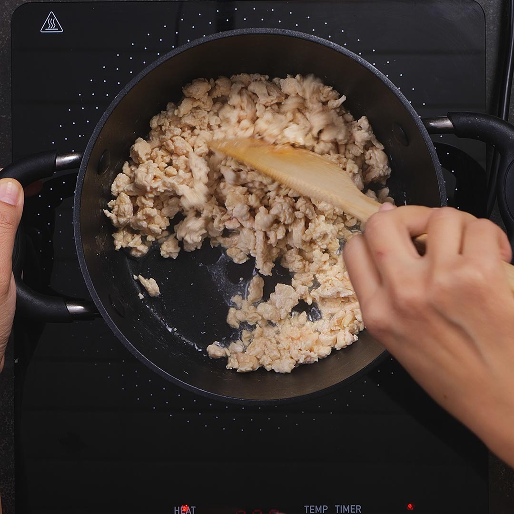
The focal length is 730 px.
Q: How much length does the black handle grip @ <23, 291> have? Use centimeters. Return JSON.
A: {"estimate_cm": 10.4}
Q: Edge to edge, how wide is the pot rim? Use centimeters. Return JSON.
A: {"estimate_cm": 22.1}
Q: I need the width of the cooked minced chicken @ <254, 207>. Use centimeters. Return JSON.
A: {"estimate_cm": 19.4}
